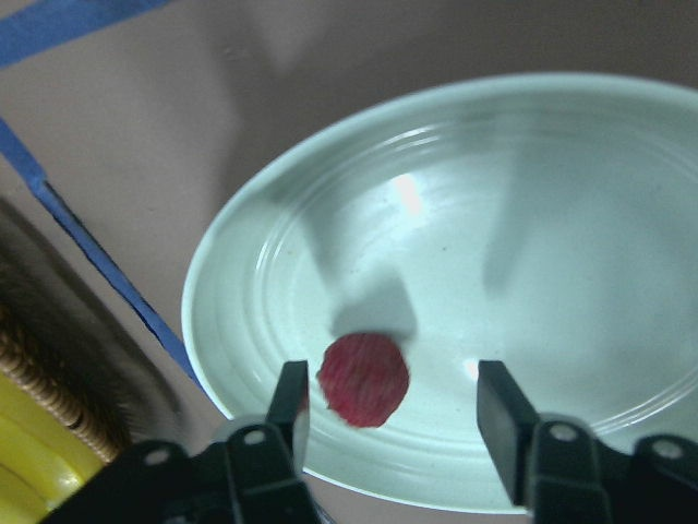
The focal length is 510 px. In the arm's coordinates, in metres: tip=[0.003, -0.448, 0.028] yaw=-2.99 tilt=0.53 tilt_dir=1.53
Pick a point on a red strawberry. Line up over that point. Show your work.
Red strawberry: pixel (362, 376)
Where the gripper would land: (398, 327)
Offset right in the image: about -0.012 m
Offset up in the image: about -0.009 m
Image right, in the arm's axes = (cos(yaw), sin(yaw)) = (cos(-2.99), sin(-2.99)) = (-0.989, -0.151)
Image up, in the arm's axes = (-sin(yaw), cos(yaw)) = (0.151, -0.989)
Move = offset right * image right + offset up * image up = -0.012 * (-0.989, -0.151) + (-0.009) * (0.151, -0.989) = (0.011, 0.011) m
New position = tip + move = (0.003, -0.448) + (0.011, 0.011) = (0.014, -0.437) m
Distance to move = sqrt(0.011^2 + 0.011^2) = 0.016 m
Lined up before moving (within 0.02 m)? 0.016 < 0.02, so yes
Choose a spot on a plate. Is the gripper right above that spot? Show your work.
Plate: pixel (507, 218)
Where the gripper would land: (398, 327)
Offset right in the image: about 0.028 m
Offset up in the image: about 0.049 m
Image right, in the arm's axes = (cos(yaw), sin(yaw)) = (cos(-2.99), sin(-2.99)) = (-0.989, -0.151)
Image up, in the arm's axes = (-sin(yaw), cos(yaw)) = (0.151, -0.989)
Move = offset right * image right + offset up * image up = 0.028 * (-0.989, -0.151) + 0.049 * (0.151, -0.989) = (-0.020, -0.053) m
New position = tip + move = (0.003, -0.448) + (-0.020, -0.053) = (-0.017, -0.501) m
Distance to move = sqrt((-0.020)^2 + (-0.053)^2) = 0.057 m
Lined up (within 0.02 m)? 0.057 >= 0.02, so no
